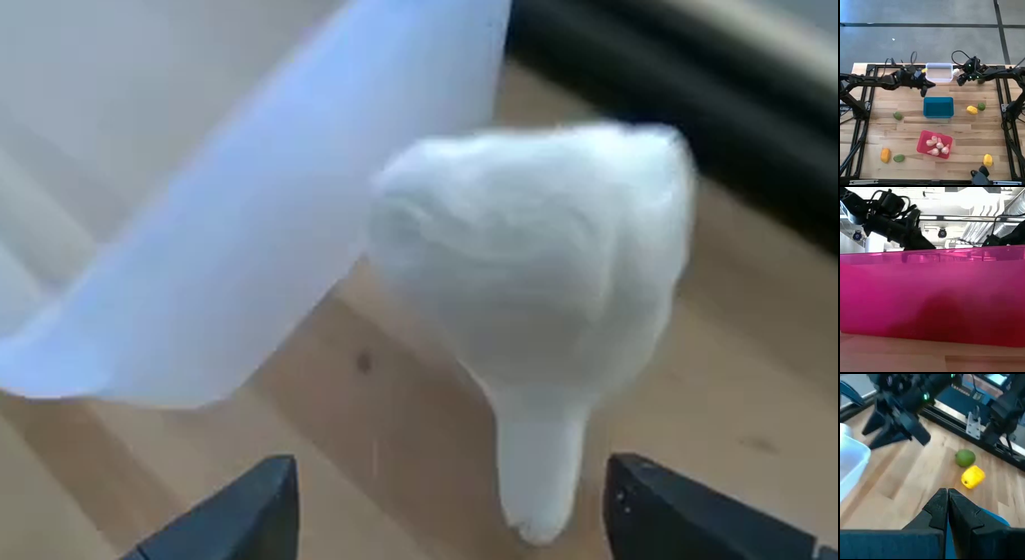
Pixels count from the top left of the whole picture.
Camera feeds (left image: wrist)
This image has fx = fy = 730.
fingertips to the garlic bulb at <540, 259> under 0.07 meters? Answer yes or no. yes
